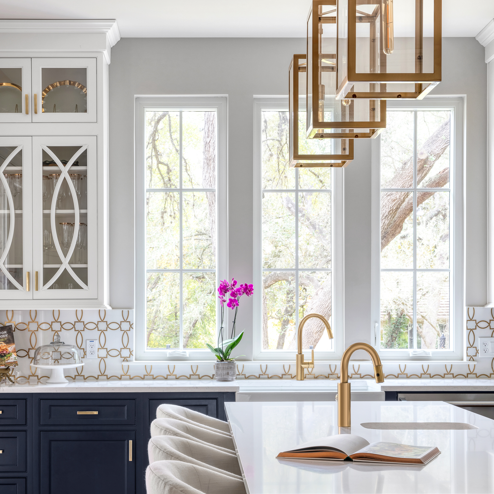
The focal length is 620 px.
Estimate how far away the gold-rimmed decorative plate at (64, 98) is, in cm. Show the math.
Opposite edges: (41, 96), (86, 96)
Real span: about 26.3 cm
Span in the image = 86 - 41 = 45 px
Depth = focal length * real span / span in the image = 620 * 26.3 / 45 = 362.4 cm
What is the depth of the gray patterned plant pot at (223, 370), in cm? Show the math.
Opposite edges: (214, 370), (236, 370)
Real span: about 12.8 cm
Span in the image = 236 - 214 = 22 px
Depth = focal length * real span / span in the image = 620 * 12.8 / 22 = 360.7 cm
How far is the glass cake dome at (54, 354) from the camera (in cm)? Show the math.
Opposite edges: (36, 348), (68, 381)
Real span: about 27.2 cm
Span in the image = sqrt((68 - 36)^2 + (381 - 348)^2) = 46 px
Depth = focal length * real span / span in the image = 620 * 27.2 / 46 = 366.6 cm
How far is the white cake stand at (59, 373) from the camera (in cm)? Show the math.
Opposite edges: (31, 365), (83, 364)
Real span: about 30.9 cm
Span in the image = sqrt((83 - 31)^2 + (365 - 364)^2) = 52 px
Depth = focal length * real span / span in the image = 620 * 30.9 / 52 = 368.4 cm
